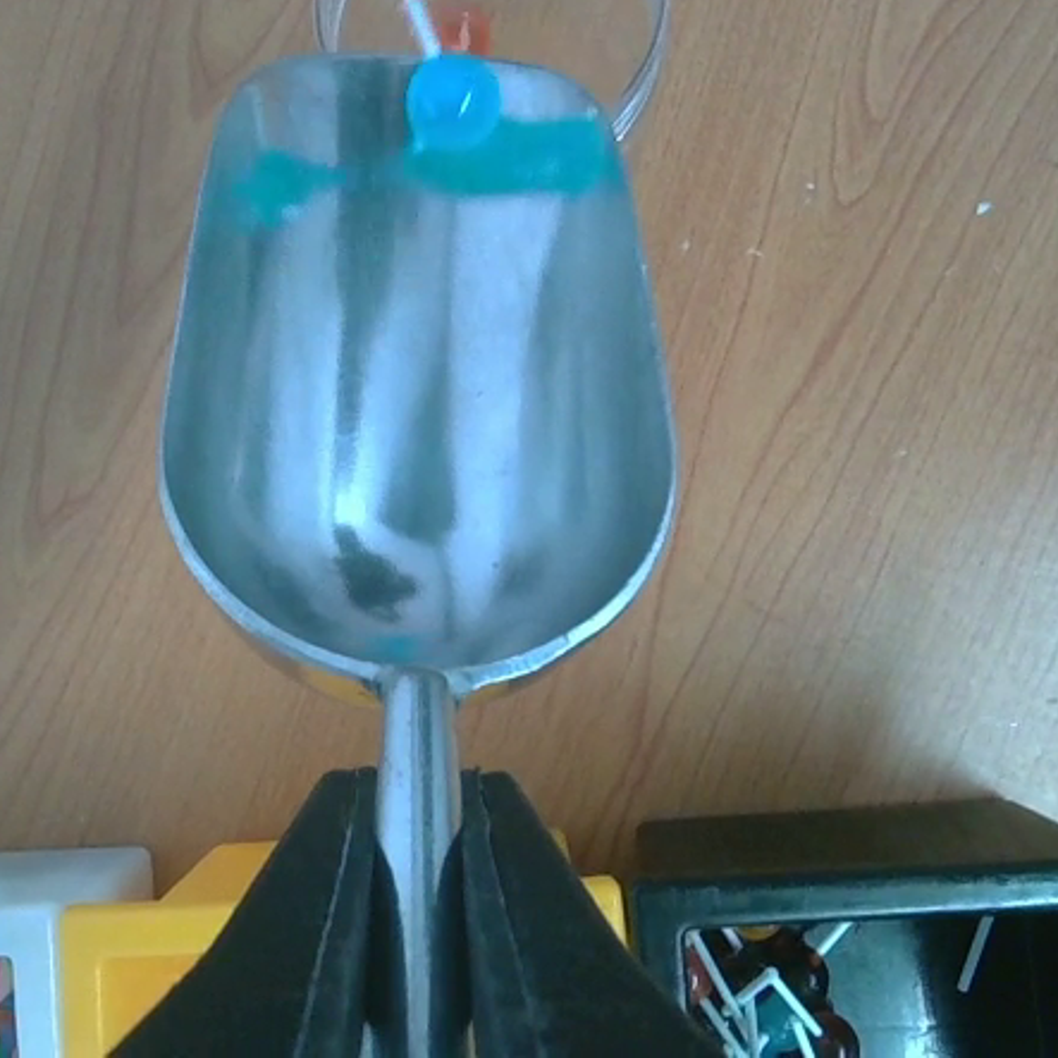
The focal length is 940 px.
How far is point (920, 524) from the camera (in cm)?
25.8
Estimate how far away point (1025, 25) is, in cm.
26.3
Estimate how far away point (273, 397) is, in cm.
11.5
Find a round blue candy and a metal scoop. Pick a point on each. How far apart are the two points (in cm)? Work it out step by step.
Round blue candy: at (452, 99), depth: about 13.6 cm
Metal scoop: at (423, 390), depth: about 11.7 cm
Gap in the image plane: about 4.5 cm
Depth gap = 13.6 - 11.7 = 1.9 cm
Total distance = sqrt(gap in the image plane^2 + depth gap^2) = sqrt(4.5^2 + 1.9^2) = 4.9 cm
